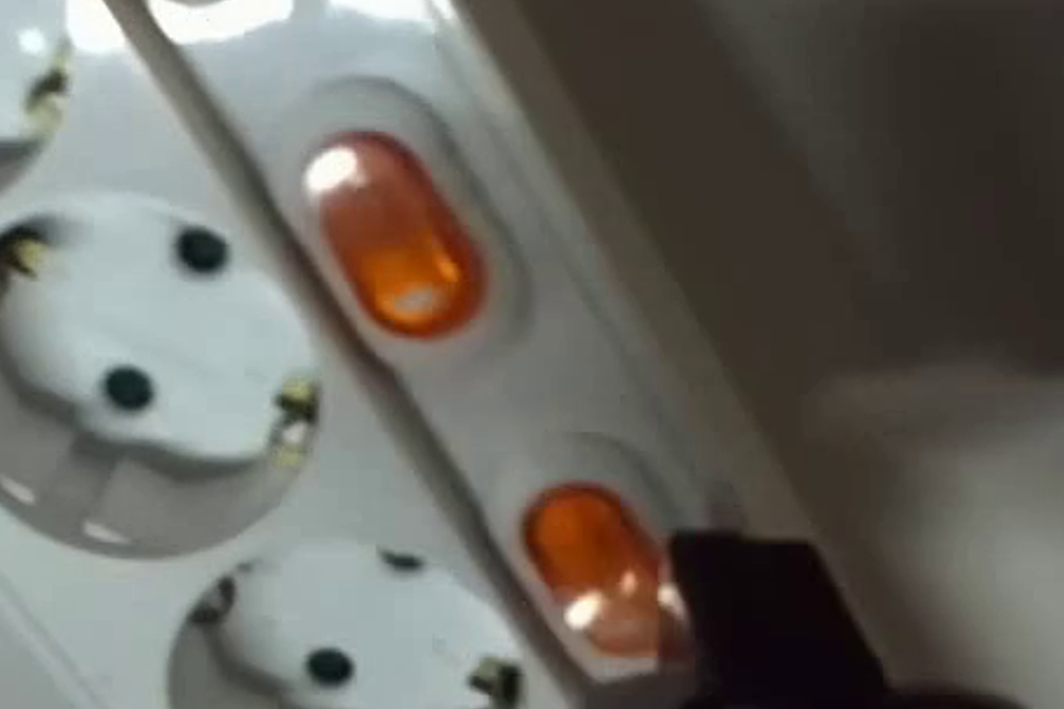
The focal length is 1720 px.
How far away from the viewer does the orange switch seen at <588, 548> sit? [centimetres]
Somewhere near 17.4 cm.
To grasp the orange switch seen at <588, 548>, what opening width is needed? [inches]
About 0.5 in, judging by the image.
